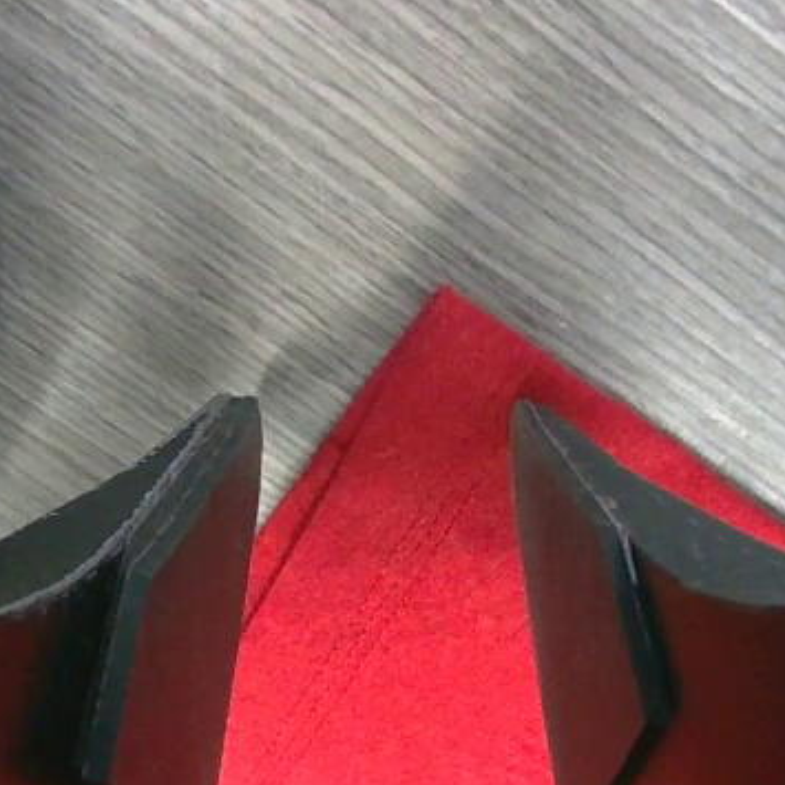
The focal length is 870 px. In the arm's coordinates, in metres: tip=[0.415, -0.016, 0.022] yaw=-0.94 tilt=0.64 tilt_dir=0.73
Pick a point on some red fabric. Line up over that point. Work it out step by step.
Red fabric: pixel (388, 713)
Going straight down, the gripper lands at: (386, 410)
Offset right in the picture ≈ 0.000 m
Offset up in the picture ≈ -0.066 m
Picture right, in the arm's axes = (cos(yaw), sin(yaw)) = (cos(-0.94), sin(-0.94)) = (0.590, -0.808)
Picture up, in the arm's axes = (-sin(yaw), cos(yaw)) = (0.808, 0.590)
Move = offset right × picture right + offset up × picture up = 0.000 × (0.590, -0.808) + (-0.066) × (0.808, 0.590) = (-0.053, -0.039) m
Target = tip + move = (0.415, -0.016) + (-0.053, -0.039) = (0.362, -0.055) m
Distance to move = √((-0.053)² + (-0.039)²) = 0.066 m
Lined up before moving (within 0.02 m)? 0.066 ≥ 0.02, so no
